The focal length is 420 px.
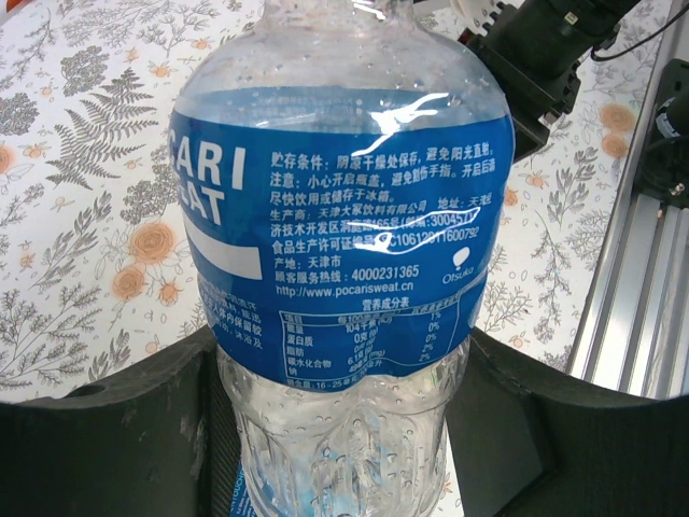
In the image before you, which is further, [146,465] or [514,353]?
[514,353]

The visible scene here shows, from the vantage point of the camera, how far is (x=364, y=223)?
0.060 m

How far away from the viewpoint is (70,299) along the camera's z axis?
36.6cm

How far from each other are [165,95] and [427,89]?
47.0 cm

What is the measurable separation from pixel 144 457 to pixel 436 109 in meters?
0.072

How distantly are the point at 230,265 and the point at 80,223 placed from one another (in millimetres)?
402

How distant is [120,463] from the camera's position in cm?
6.2

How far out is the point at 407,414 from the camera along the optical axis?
0.095 meters

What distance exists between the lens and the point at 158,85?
1.517 feet

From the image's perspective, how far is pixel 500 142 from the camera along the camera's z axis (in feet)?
0.218

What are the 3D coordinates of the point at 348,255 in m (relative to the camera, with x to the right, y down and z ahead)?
(0.001, -0.001, 0.061)

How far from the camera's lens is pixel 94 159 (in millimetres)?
422

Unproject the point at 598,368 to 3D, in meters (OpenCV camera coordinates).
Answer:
(0.221, 0.094, 0.358)

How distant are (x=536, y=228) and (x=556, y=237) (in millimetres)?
20

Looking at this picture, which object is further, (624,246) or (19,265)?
(624,246)

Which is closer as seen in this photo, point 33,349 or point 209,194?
point 209,194

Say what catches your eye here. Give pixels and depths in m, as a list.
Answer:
- blue-label bottle (335, 214): 0.059 m

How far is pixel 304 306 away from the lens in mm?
65
